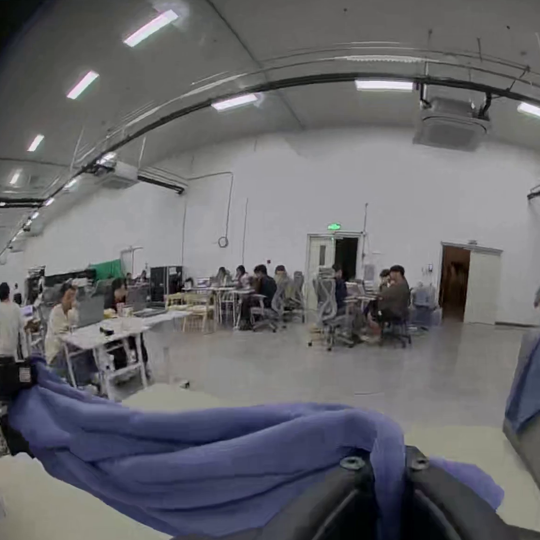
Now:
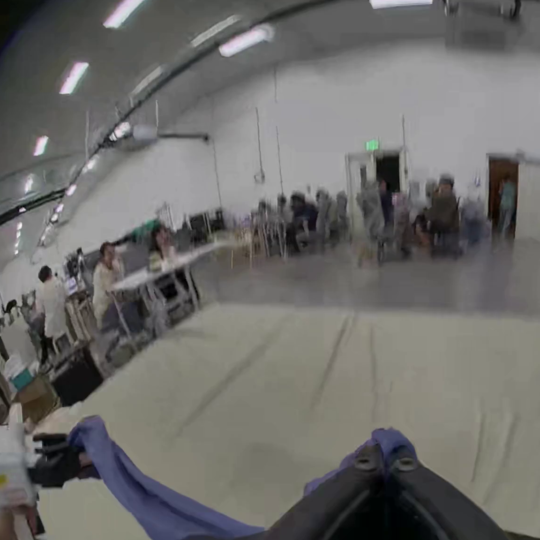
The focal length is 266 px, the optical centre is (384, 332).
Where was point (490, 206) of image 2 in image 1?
[441, 292]
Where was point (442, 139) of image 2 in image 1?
[401, 225]
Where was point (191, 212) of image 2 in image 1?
[153, 264]
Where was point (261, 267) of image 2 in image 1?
[213, 336]
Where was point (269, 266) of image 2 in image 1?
[221, 337]
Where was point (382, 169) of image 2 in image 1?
[341, 249]
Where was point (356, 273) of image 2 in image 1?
[307, 356]
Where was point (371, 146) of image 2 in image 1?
[332, 228]
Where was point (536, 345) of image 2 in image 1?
[475, 458]
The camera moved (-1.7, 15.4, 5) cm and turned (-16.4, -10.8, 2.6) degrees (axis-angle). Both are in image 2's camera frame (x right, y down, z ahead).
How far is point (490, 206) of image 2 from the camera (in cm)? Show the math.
Same point in image 1: (441, 292)
Lens distortion: too large to triangulate
Depth ≈ 577.7 cm
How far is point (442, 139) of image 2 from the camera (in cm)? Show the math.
Same point in image 1: (401, 225)
Lens distortion: too large to triangulate
Depth ≈ 517.7 cm
